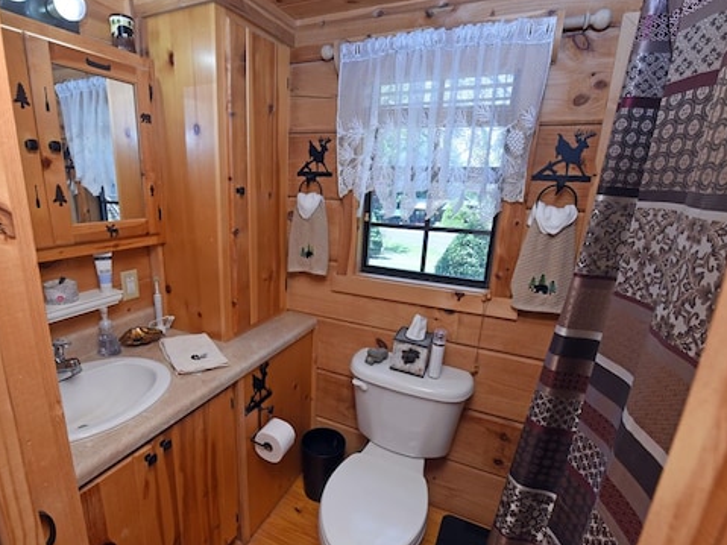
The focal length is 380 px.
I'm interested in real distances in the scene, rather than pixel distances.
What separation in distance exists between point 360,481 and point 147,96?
5.34 ft

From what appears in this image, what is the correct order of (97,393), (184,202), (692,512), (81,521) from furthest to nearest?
(184,202) → (97,393) → (81,521) → (692,512)

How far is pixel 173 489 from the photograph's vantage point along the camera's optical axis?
1064 millimetres

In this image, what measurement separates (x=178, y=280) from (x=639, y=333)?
1.53 meters

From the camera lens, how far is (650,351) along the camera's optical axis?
0.70m

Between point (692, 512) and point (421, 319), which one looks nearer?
point (692, 512)

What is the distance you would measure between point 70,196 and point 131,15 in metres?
0.73

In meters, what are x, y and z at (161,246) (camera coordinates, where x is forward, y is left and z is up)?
(1.52, 0.86, 0.11)

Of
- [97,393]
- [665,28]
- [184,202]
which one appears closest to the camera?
[665,28]

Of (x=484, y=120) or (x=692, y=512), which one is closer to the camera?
(x=692, y=512)

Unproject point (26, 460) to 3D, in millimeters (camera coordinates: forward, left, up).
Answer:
(403, 408, -228)

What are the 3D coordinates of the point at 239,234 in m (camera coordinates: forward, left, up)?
(1.47, 0.51, 0.15)

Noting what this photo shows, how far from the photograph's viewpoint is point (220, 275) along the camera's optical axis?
56.7 inches

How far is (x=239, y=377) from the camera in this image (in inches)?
50.4

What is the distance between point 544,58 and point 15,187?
145cm

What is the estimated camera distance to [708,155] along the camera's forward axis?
2.20 ft

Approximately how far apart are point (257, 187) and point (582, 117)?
46.3 inches

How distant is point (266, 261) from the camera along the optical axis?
5.48 feet

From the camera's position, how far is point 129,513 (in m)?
0.92

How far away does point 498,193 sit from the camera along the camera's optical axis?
1.42 meters

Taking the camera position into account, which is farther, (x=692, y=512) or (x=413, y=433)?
(x=413, y=433)

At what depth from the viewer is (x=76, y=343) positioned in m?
1.25

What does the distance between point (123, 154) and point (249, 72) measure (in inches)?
21.9
